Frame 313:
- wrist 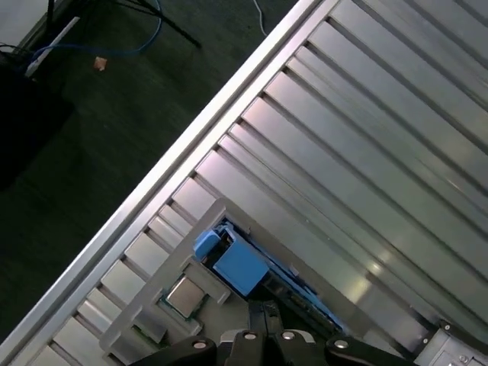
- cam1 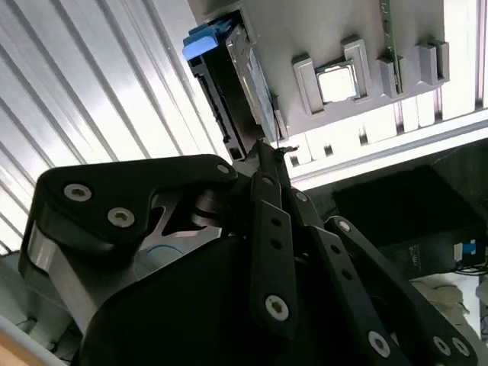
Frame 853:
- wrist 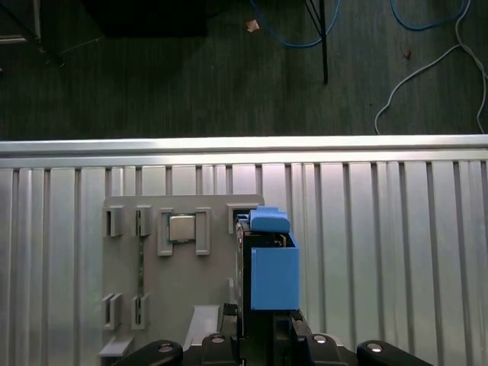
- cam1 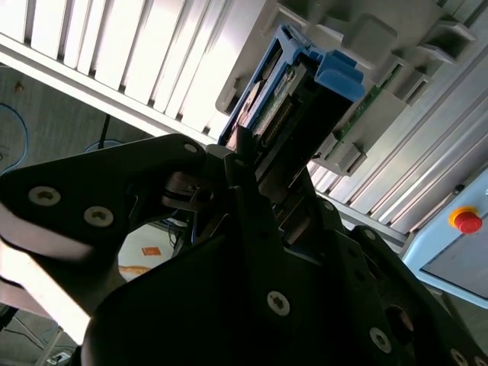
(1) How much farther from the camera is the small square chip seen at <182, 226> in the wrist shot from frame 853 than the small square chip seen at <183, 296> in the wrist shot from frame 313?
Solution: 2.6 inches
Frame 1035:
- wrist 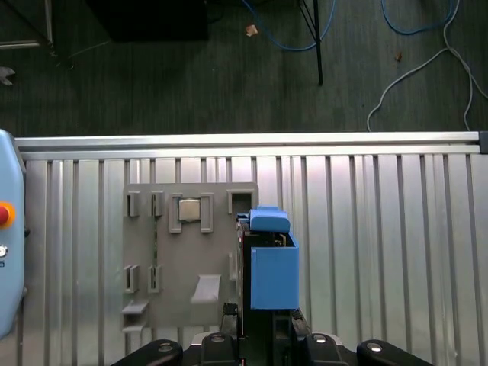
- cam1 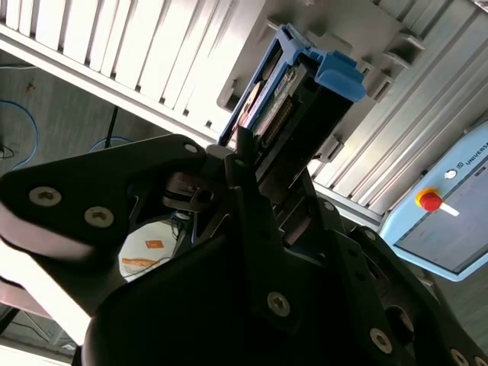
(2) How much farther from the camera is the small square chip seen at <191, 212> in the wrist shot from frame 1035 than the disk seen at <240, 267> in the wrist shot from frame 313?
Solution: 10.8 inches
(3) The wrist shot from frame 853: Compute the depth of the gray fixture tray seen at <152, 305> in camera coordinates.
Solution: 14.8 inches
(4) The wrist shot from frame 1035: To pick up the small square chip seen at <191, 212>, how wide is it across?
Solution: 1.2 inches
